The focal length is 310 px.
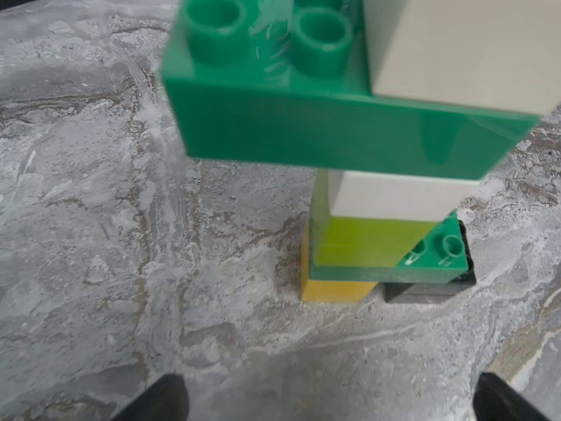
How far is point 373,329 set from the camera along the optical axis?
6.28 inches

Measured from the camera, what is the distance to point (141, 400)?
8.7cm

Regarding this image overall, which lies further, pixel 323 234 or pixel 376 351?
pixel 376 351

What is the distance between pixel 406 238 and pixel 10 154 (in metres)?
0.215

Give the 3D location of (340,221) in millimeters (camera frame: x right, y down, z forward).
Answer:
(17, 3, 84)

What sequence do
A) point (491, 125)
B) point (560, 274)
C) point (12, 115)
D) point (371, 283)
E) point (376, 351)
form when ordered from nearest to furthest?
point (491, 125) → point (371, 283) → point (376, 351) → point (560, 274) → point (12, 115)

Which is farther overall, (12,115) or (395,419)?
(12,115)

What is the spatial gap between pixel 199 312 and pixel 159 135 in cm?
10.6

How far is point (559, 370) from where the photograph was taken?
15.1 centimetres

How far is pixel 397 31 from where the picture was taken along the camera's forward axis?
0.132ft

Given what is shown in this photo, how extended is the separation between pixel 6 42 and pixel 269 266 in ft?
0.719

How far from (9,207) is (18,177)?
0.017 m

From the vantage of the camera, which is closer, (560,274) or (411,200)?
(411,200)

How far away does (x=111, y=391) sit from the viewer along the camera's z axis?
0.148 meters

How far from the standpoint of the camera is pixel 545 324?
0.162 meters

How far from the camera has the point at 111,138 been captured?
20.6 centimetres

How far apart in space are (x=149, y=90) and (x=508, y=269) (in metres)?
0.255

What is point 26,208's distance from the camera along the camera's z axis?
18.5 centimetres

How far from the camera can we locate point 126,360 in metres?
0.154

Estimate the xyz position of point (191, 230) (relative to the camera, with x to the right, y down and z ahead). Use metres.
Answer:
(-0.046, 0.010, 0.182)

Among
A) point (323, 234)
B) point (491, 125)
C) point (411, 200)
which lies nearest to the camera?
point (491, 125)

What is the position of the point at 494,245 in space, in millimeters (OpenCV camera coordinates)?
(139, 21, 183)

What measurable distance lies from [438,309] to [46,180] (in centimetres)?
22.5
